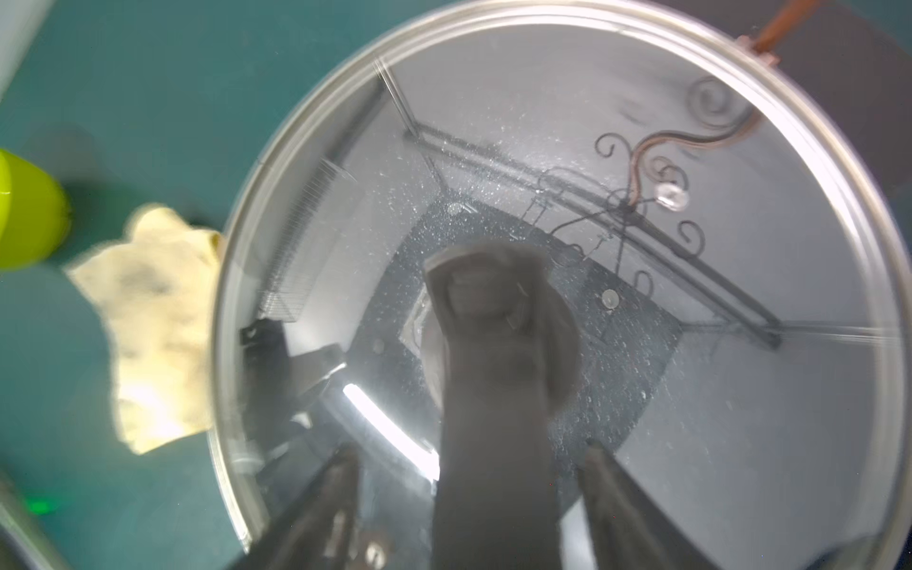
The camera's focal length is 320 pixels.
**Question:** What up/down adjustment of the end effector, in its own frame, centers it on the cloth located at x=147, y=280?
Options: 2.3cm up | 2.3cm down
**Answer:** 2.3cm down

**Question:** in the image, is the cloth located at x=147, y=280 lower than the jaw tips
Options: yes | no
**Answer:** no

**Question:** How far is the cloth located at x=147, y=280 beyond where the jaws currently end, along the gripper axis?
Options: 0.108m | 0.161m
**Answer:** 0.161m

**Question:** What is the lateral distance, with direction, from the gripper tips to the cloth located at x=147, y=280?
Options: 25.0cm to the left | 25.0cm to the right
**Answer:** 25.0cm to the left

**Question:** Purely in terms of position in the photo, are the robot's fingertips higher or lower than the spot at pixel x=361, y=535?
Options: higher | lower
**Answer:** higher

